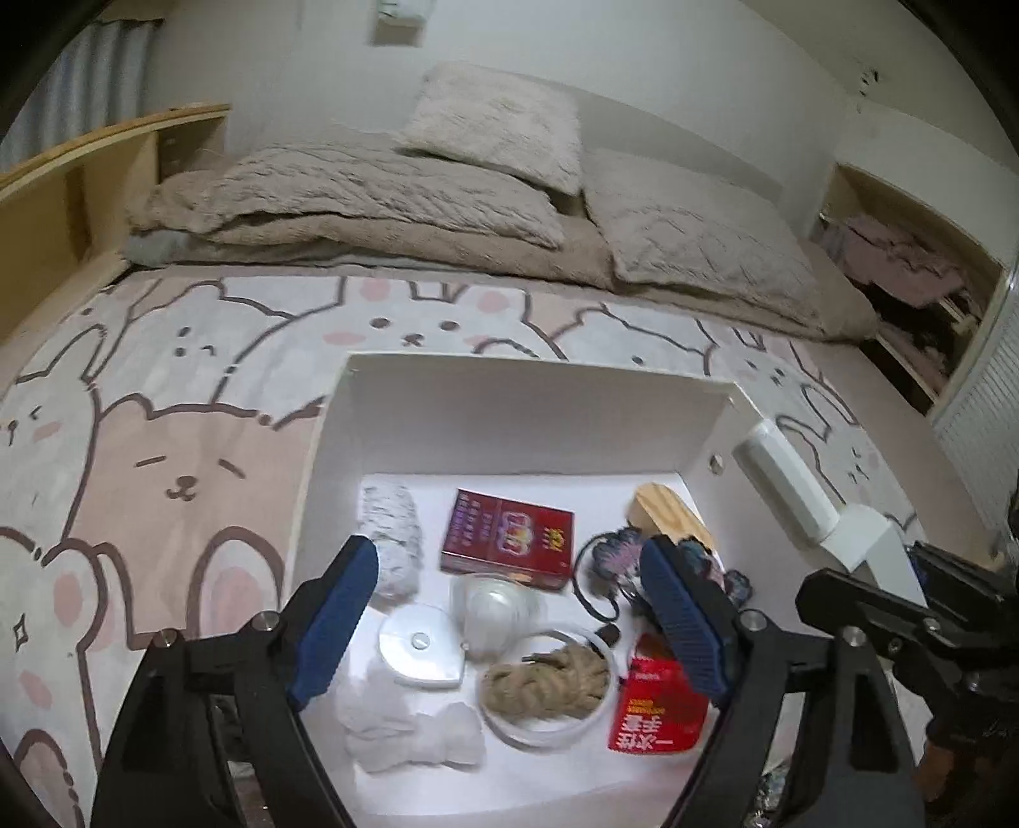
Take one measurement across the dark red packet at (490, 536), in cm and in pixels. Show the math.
Actual size ≈ 8.6 cm
Edges: (447, 528), (571, 553)
Size in pixels = sqrt((571 - 447)^2 + (553 - 528)^2) = 126 px
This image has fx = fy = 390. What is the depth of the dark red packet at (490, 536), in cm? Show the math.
Depth = focal length * actual size / size in pixels = 390 * 8.6 / 126 = 26.6 cm
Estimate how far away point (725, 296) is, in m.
0.71
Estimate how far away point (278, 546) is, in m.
0.24
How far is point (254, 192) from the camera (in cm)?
44.1
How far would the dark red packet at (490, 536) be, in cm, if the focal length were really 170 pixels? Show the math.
Depth = focal length * actual size / size in pixels = 170 * 8.6 / 126 = 11.6 cm
